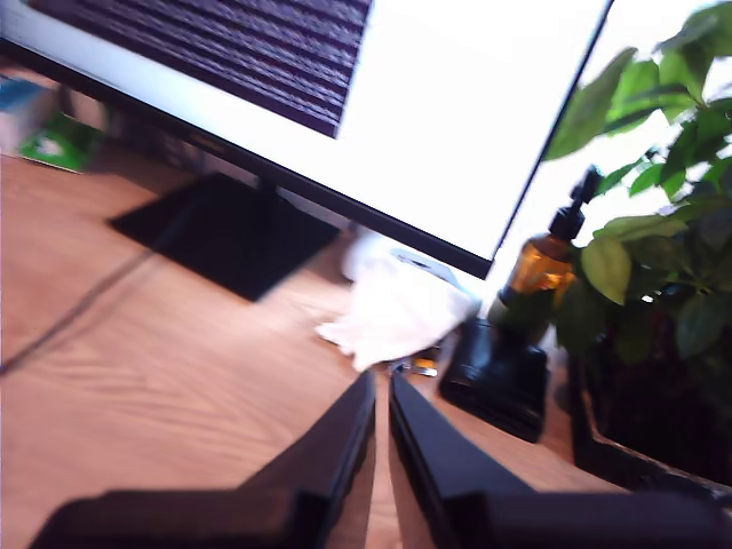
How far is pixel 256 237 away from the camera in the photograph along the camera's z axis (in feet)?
1.880

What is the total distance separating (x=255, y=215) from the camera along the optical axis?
60.7 centimetres

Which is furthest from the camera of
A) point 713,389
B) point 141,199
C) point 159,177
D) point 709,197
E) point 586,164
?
point 159,177

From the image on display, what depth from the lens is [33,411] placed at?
1.151 feet

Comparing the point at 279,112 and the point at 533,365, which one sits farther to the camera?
the point at 533,365

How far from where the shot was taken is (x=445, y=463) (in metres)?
0.086

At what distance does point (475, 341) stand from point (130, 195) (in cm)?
40.9

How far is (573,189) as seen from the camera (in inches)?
18.95

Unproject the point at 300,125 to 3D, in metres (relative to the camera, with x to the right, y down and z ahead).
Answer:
(-0.061, -0.125, 0.435)

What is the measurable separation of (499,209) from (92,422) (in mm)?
329

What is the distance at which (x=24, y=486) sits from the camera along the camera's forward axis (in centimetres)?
31.1

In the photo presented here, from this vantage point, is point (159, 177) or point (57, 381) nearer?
point (57, 381)

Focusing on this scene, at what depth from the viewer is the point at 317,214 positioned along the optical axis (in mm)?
647

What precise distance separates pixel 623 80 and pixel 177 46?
0.366 metres

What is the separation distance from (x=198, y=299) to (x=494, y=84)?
12.32 inches

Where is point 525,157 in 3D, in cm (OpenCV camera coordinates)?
(11.1, -8.6, 38.0)

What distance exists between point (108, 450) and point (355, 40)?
13.15 inches

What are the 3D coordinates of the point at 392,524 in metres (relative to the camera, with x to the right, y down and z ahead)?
(0.013, 0.168, 0.351)

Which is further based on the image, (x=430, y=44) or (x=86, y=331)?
(x=86, y=331)

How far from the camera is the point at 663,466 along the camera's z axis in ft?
1.323

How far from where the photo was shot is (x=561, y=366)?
0.539 metres

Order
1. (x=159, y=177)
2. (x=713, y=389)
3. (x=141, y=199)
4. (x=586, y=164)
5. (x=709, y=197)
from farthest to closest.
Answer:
(x=159, y=177) > (x=141, y=199) > (x=586, y=164) > (x=713, y=389) > (x=709, y=197)

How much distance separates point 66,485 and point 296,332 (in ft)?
0.696
